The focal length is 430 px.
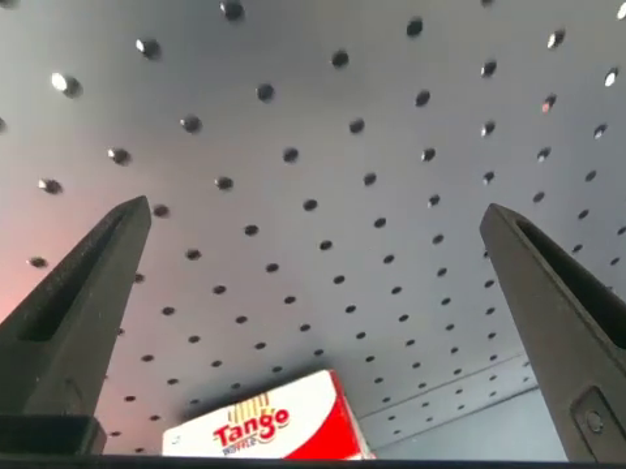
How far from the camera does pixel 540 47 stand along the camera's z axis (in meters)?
0.153

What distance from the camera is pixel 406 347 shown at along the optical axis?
0.251m

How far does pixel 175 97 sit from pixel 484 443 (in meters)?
0.309

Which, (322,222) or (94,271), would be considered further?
(322,222)

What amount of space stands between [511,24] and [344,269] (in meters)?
0.111

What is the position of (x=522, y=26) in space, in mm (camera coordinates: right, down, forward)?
(69, -68, 146)

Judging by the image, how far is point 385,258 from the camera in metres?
0.202

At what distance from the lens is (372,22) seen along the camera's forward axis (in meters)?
0.130

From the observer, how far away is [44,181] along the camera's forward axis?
0.129 meters

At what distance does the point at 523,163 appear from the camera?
186 mm

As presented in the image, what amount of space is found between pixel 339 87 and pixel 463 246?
0.109m

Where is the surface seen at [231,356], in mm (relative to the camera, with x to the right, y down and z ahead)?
(-41, 62, 214)

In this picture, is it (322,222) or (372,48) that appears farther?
(322,222)

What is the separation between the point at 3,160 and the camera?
0.121m

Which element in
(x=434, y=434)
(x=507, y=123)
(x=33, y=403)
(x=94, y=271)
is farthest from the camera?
(x=434, y=434)

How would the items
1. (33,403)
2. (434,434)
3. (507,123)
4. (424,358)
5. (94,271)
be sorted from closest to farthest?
(33,403)
(94,271)
(507,123)
(424,358)
(434,434)

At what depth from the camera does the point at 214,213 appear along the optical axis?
0.156 metres

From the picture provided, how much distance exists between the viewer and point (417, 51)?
0.459 feet

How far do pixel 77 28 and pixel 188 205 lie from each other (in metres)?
0.064

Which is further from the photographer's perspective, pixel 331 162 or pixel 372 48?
pixel 331 162

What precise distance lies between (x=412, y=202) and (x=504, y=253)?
0.066 metres

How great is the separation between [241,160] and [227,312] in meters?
0.078

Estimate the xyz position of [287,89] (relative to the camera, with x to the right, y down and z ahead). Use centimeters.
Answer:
(-0.8, -4.6, 13.5)
